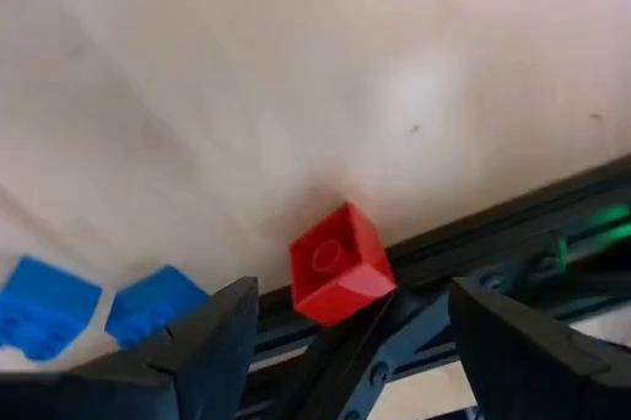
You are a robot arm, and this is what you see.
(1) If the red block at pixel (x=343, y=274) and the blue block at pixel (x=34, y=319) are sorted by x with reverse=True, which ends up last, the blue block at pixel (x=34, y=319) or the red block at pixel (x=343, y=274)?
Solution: the blue block
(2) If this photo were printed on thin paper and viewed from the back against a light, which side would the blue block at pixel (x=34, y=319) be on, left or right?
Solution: right
